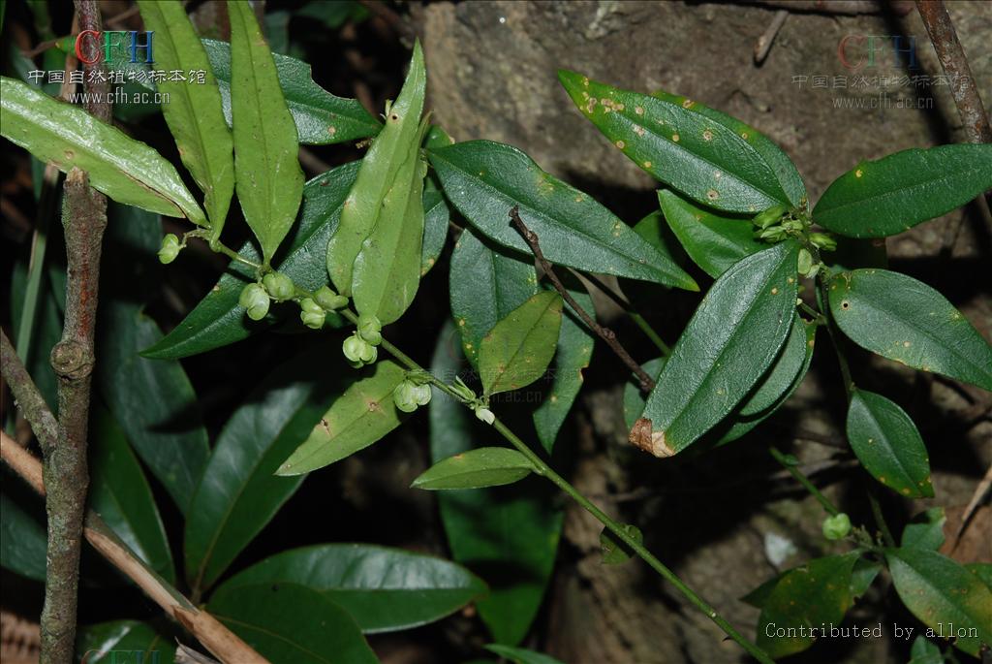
[request] How far is it from the green leaf at (492,518) over to the plant stem at (804,482)?
[reply] 5.2 inches
[request] In this image, which is closer: the green leaf at (492,518) or the brown stick at (577,306)?
[reply] the brown stick
[request] Please compute the straight-line distance between the spot at pixel (260,432) and the brown stick at (577,306).
[reply] 6.0 inches
[request] Give the depth of the spot at pixel (818,413) relative to the camera.
[reply] 18.5 inches
[request] Are the camera and the plant stem at (804,482) separated by more than 30 inches? Reply YES or NO.
[reply] NO
[request] Would you say the spot at pixel (260,432) sits under 10 inches away from the camera? Reply YES or NO.
[reply] NO
[request] The spot at pixel (818,413) from the spot at pixel (765,104), distance?
[reply] 4.3 inches
[request] Depth to the spot at pixel (765,104), please.
[reply] 17.7 inches
